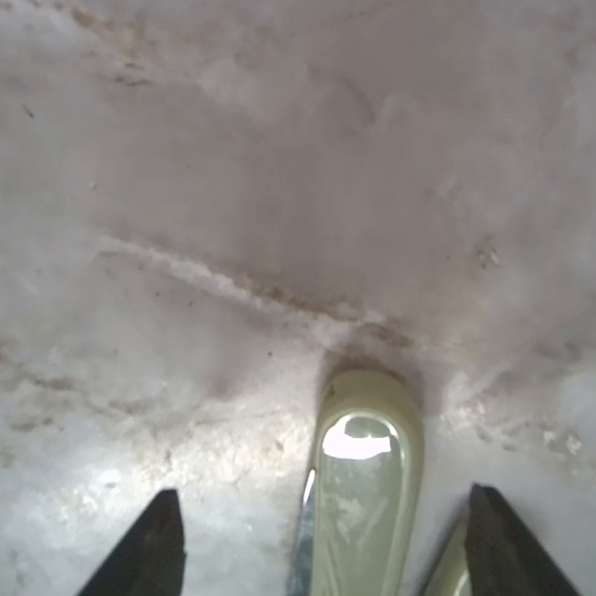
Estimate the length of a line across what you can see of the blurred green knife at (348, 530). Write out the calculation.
Real span ≈ 2.3 cm
Endpoints: (300, 522), (408, 542)
Apparent span = √((408 - 300)² + (542 - 522)²) = 110 px
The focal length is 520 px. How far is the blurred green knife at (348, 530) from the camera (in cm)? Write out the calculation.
Distance from the camera = focal length · real span / apparent span = 520 · 2.3 / 110 = 10.9 cm
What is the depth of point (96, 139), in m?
0.097
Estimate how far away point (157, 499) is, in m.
0.089
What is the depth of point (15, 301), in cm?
10.6
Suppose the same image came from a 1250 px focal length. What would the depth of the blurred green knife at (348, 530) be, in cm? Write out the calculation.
Distance from the camera = focal length · real span / apparent span = 1250 · 2.3 / 110 = 26.1 cm
